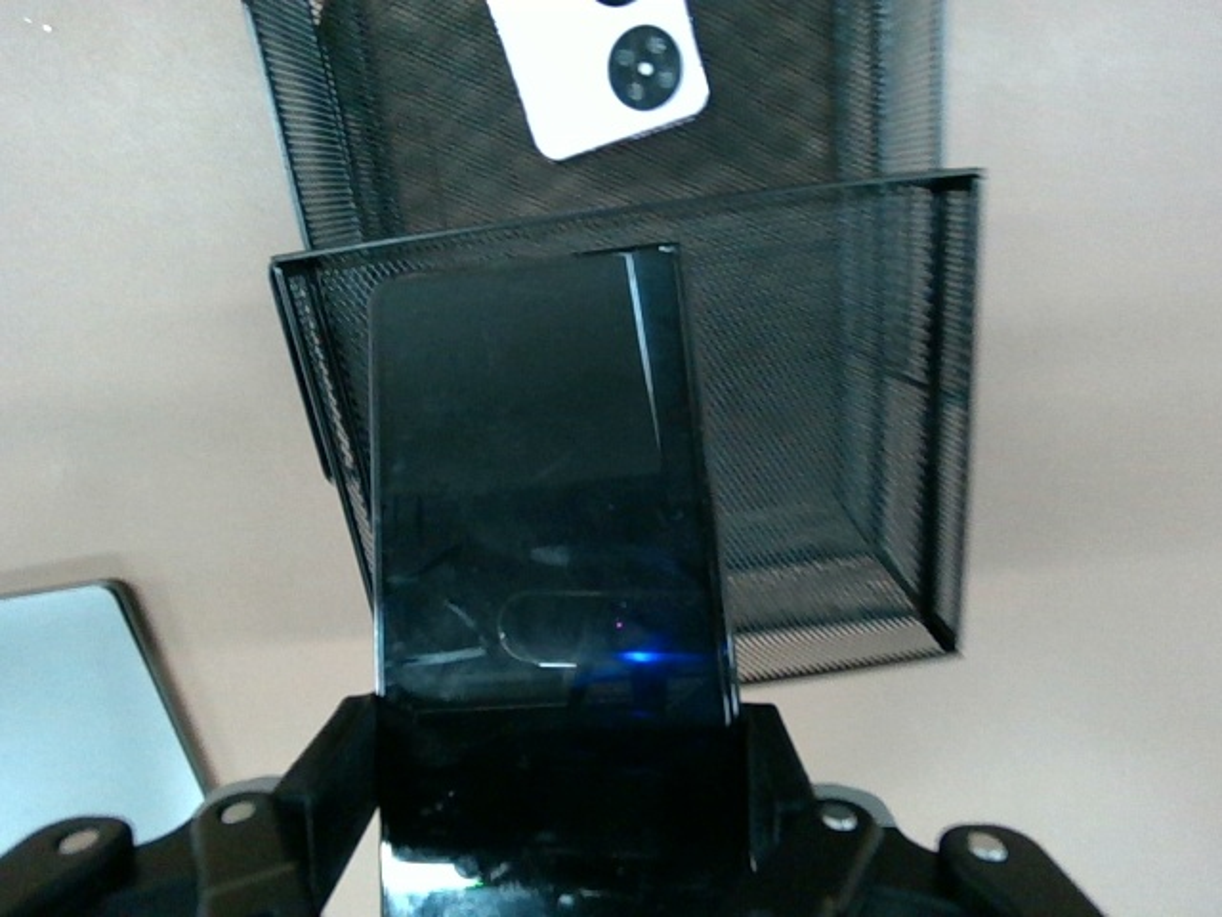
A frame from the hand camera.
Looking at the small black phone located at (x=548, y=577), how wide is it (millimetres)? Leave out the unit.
70
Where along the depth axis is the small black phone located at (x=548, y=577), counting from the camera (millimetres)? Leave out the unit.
153
